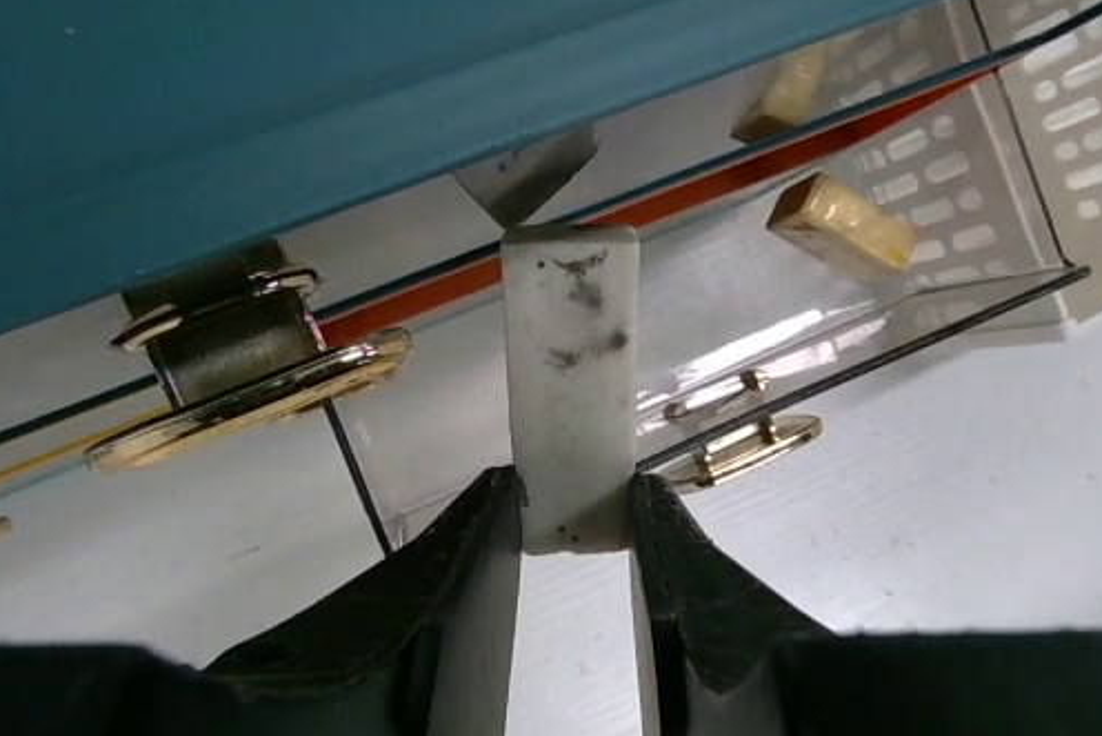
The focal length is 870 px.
### Give your best guess for how wide the small tan block is. Give it in centimetres.
1.8 cm.

### I'm curious how long the small tan block is. Give it in centimetres.
3.6 cm.

### From where this photo was taken, how far away is the drawer? Give it in centimetres.
34.2 cm.

